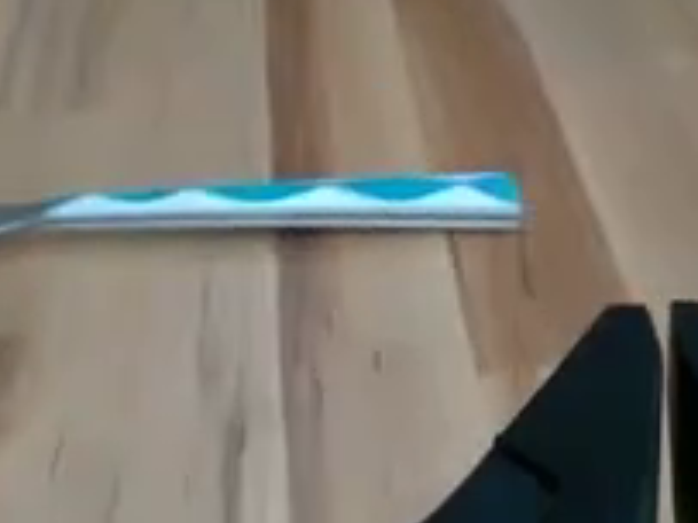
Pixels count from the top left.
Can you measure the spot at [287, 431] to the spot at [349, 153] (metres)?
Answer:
0.10
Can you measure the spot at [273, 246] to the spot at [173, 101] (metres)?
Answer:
0.07
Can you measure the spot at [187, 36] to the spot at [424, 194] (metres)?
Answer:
0.12
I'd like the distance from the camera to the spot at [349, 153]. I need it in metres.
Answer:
0.33
